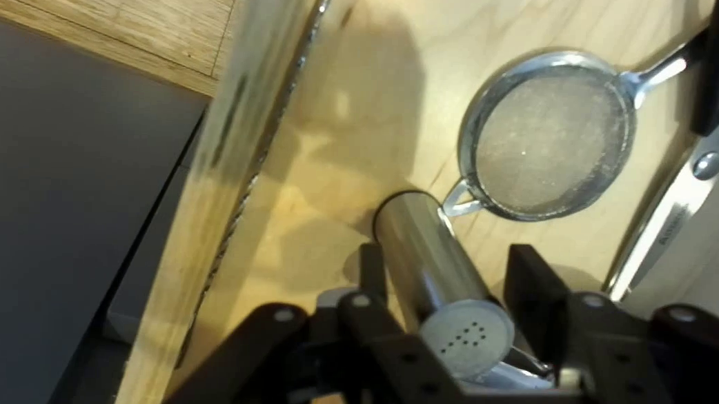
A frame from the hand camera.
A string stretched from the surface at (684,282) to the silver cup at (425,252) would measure 16.3 centimeters.
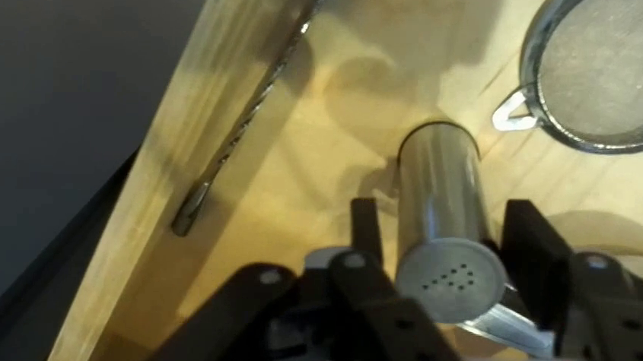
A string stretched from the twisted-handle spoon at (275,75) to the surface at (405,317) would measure 14.3 centimeters.
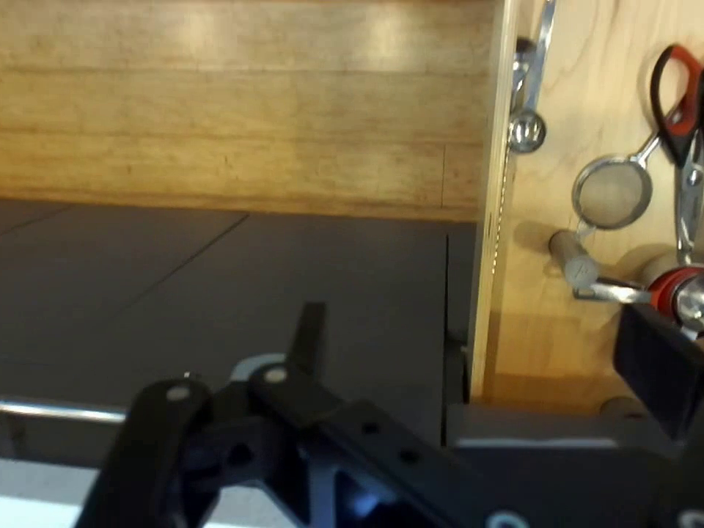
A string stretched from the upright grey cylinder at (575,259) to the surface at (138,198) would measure 112.3 centimeters.
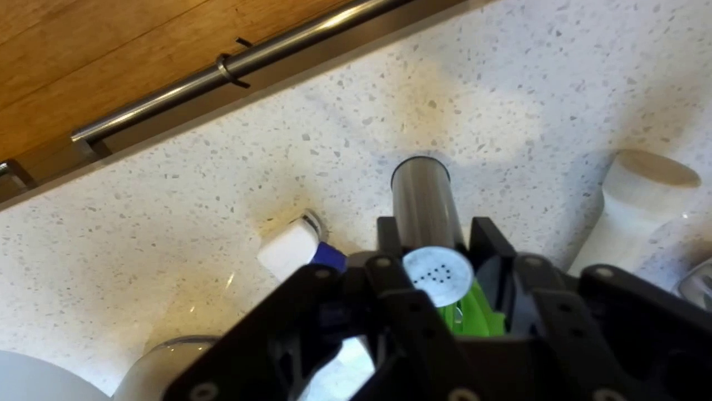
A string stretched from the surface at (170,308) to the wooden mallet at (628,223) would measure 32.3 centimeters.
